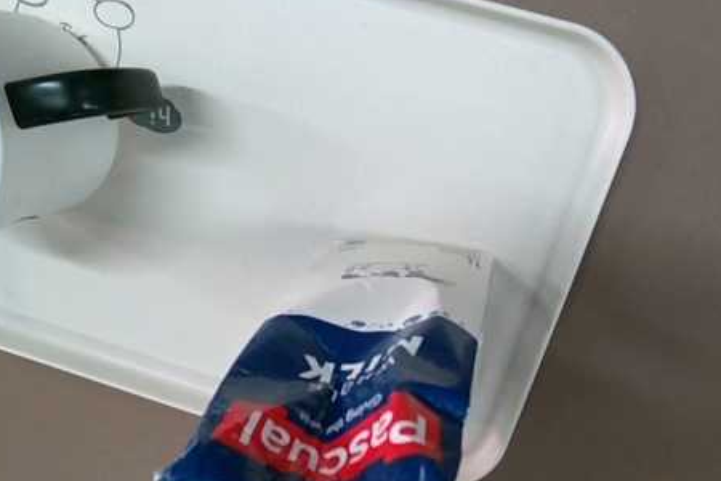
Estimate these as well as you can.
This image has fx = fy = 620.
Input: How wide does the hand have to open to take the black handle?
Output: 0.6 inches
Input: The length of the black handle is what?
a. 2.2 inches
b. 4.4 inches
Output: a
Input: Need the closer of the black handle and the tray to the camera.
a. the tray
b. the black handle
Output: b
